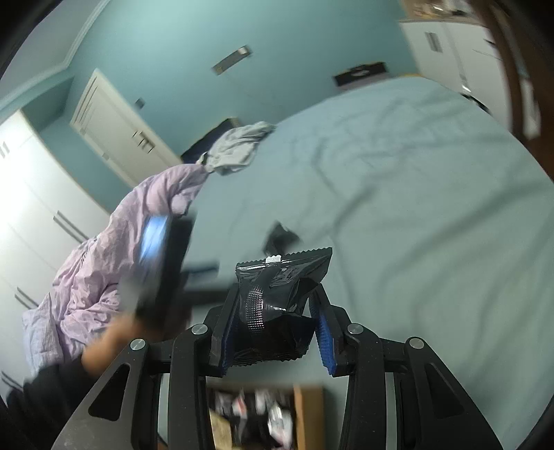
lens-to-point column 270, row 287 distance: 0.097 m
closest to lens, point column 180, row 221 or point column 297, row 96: Point column 180, row 221
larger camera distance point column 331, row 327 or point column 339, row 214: Point column 339, row 214
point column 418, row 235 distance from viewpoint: 0.251 m
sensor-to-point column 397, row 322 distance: 0.209 m
